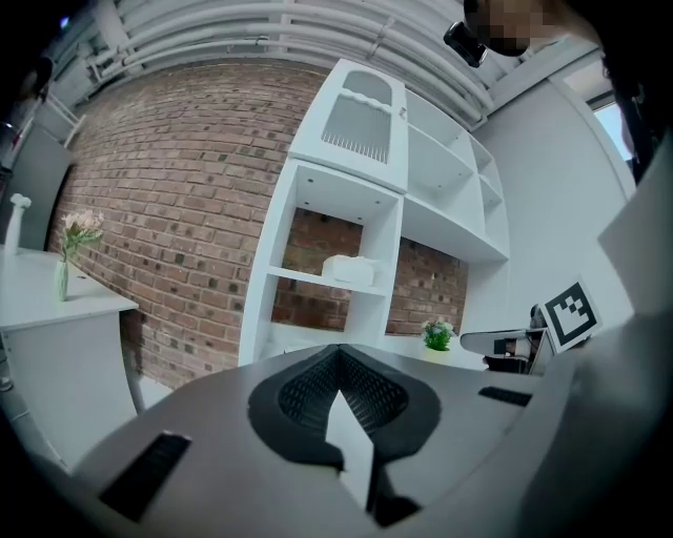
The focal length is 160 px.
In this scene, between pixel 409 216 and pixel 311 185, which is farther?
pixel 409 216

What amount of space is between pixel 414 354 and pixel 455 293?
49.1 centimetres

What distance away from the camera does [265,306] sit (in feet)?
1.090

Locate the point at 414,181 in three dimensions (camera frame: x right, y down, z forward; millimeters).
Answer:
(382, -428, 674)

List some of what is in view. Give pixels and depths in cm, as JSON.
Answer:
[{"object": "tissue pack", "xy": [348, 268], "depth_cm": 31.9}]

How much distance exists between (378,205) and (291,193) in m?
0.230

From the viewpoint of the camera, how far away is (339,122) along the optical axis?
333 millimetres

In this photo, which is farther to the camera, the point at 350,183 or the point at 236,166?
the point at 236,166

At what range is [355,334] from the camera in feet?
1.452

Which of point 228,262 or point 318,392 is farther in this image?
point 228,262

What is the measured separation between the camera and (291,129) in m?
0.610

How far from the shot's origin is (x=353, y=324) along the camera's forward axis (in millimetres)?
471

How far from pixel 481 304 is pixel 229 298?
115.3cm

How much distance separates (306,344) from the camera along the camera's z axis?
392 millimetres

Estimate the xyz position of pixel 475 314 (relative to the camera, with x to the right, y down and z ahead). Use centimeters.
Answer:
(73.0, 24.3, 66.0)

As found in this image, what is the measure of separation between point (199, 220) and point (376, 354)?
74.2 cm

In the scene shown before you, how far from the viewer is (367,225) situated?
20.81 inches

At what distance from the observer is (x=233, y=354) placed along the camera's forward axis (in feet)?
1.683
